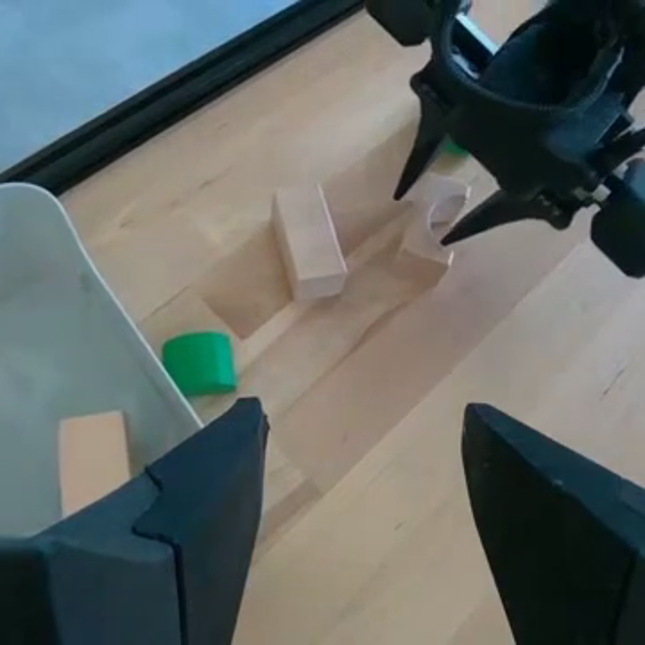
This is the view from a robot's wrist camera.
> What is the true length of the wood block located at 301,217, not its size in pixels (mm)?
Around 66 millimeters
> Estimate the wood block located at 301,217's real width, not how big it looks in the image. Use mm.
Around 33 millimeters
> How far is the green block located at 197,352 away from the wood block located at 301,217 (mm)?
Around 99 millimeters
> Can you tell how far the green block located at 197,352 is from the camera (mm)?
Around 314 millimeters
